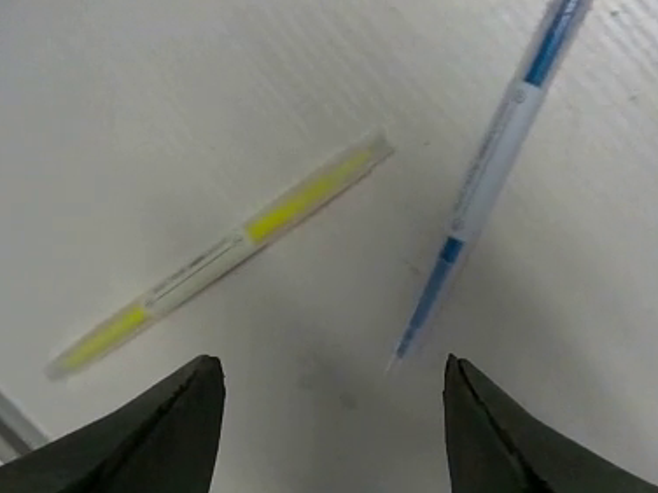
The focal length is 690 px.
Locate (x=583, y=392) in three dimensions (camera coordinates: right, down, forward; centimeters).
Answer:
(8.2, 4.7, 21.5)

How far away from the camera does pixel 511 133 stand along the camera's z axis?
0.660 feet

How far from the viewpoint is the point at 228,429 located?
25.0cm

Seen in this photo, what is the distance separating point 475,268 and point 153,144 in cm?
11.1

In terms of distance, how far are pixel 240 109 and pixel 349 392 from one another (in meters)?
0.100

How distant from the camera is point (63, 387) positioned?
26.3 centimetres

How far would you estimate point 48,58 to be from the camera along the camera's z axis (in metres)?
0.230

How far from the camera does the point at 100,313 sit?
250 mm

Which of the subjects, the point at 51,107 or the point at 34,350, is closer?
the point at 51,107

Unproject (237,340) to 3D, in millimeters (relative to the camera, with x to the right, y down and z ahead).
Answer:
(-32, 33, 240)

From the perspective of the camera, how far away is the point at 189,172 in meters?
0.228

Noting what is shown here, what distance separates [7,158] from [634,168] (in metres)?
0.204

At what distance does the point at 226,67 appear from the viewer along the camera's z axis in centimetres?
21.7

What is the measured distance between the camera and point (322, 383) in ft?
0.774

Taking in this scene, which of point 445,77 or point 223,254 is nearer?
point 445,77

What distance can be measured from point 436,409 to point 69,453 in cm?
15.7

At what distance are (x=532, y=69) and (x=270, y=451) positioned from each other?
158 mm

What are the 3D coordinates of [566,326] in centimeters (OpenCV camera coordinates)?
(7.5, 2.5, 21.1)

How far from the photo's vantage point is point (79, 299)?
25.1cm

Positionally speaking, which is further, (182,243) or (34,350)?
(34,350)

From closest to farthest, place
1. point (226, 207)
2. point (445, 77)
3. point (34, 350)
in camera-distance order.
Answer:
1. point (445, 77)
2. point (226, 207)
3. point (34, 350)

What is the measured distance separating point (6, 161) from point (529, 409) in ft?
0.647

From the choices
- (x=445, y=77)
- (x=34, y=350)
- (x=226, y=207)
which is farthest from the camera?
(x=34, y=350)
